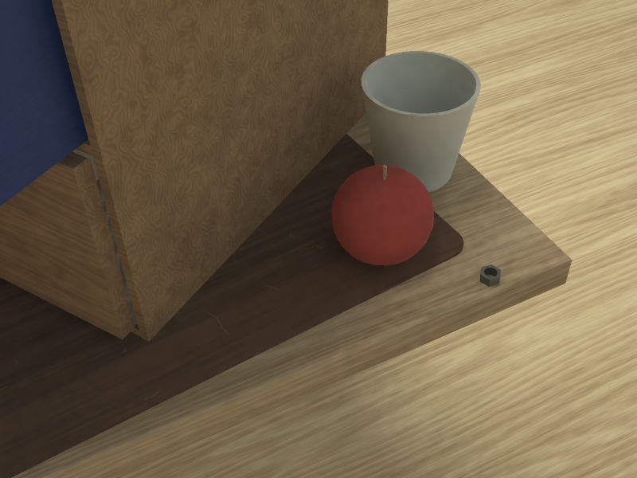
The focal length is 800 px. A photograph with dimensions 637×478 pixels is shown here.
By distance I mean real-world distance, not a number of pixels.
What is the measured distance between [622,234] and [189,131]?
1.274 meters

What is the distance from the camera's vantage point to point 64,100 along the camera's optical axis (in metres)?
0.384

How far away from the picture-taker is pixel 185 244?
0.503 metres

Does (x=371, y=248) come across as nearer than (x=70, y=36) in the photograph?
No

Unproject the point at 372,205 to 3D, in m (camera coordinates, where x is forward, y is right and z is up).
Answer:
(0.508, 0.034, 0.021)

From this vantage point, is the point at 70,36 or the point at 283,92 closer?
the point at 70,36

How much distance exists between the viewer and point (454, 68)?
23.37 inches

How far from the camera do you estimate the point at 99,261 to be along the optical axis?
449 mm

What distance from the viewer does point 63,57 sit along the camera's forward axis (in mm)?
374

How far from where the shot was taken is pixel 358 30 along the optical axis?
2.012ft

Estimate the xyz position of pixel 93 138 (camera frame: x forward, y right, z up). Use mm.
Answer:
(398, -111, 50)

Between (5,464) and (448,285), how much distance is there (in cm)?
29.1

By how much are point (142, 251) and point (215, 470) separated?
31.90 inches

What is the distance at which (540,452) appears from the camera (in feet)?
3.970

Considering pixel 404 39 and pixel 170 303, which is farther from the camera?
pixel 404 39

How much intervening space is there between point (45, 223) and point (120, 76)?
10.8 centimetres

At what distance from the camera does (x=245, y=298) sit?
1.738 feet

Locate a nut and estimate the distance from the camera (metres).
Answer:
(492, 272), 0.542 metres

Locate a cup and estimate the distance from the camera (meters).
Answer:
(419, 92), 0.617 meters
